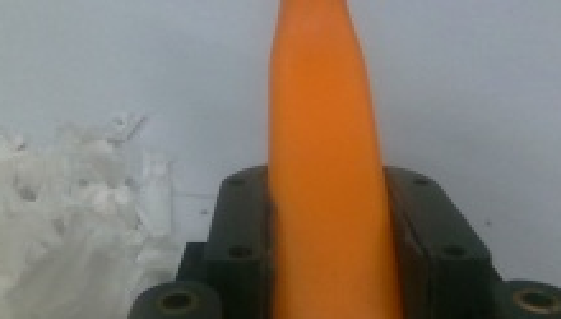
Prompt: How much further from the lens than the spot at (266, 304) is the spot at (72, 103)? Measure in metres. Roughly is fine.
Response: 0.13 meters.

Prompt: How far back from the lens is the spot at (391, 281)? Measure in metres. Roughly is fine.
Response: 0.09 meters.

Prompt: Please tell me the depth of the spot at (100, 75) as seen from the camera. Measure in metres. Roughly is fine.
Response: 0.22 meters.

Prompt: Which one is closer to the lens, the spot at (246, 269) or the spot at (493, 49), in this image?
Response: The spot at (246, 269).

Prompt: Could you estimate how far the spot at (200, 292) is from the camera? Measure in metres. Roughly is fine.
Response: 0.07 meters.

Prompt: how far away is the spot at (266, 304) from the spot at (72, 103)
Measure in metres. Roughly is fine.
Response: 0.15 meters.

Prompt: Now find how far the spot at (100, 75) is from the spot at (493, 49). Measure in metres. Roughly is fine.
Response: 0.15 meters.

